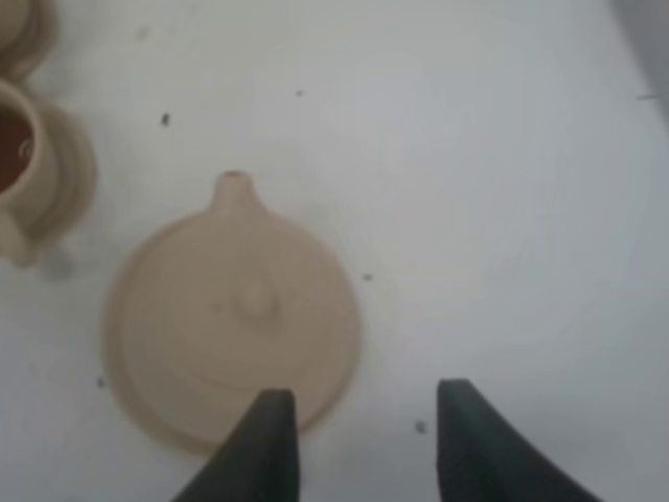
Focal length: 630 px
Where along the depth axis is the teapot @ (239, 314), counting from the camera?
Answer: 28.1 cm
Depth check: which is nearer the camera, point (96, 166) or point (564, 202)?
Answer: Point (96, 166)
How far into the scene is point (497, 245), counting from the camera?
Answer: 32.7 cm
From this vantage point, how far off is point (129, 201)?
Answer: 28.9 cm
How far off is point (395, 235) from whoever took this picture?
Answer: 31.5 cm
Find the distance between point (328, 341) and the camera.
Answer: 28.5 cm
Please tell me the depth of point (340, 293) as seen from the camera.
Answer: 29.1 cm
